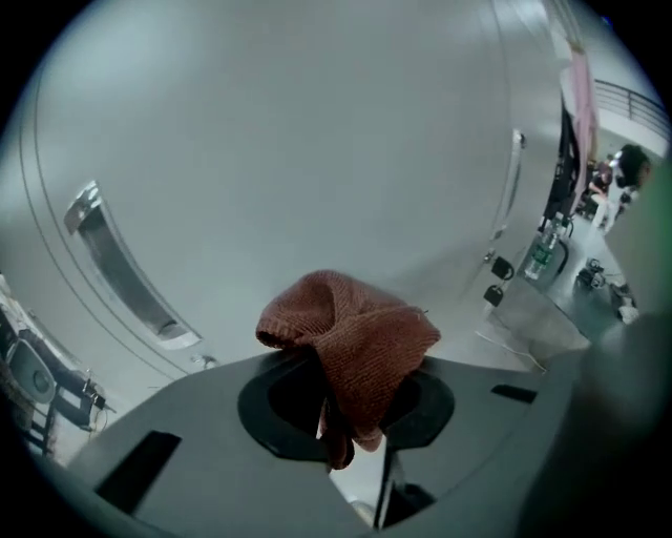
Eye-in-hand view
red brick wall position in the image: Not in this picture
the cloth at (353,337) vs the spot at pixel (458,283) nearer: The cloth at (353,337)
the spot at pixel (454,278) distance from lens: 13.3cm
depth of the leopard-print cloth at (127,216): Not in frame
